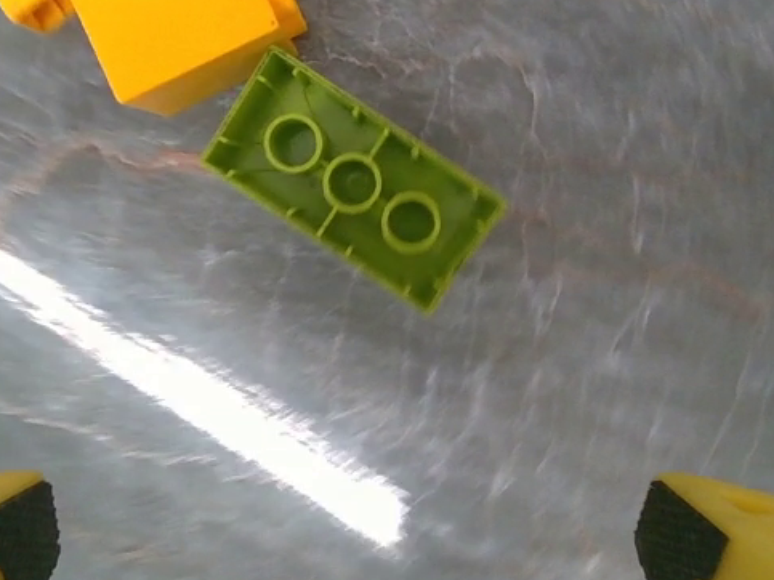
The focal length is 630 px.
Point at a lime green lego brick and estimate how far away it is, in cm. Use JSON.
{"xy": [318, 157], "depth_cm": 14.1}
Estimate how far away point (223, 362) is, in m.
0.173
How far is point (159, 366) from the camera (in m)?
0.174
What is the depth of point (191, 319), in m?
0.172
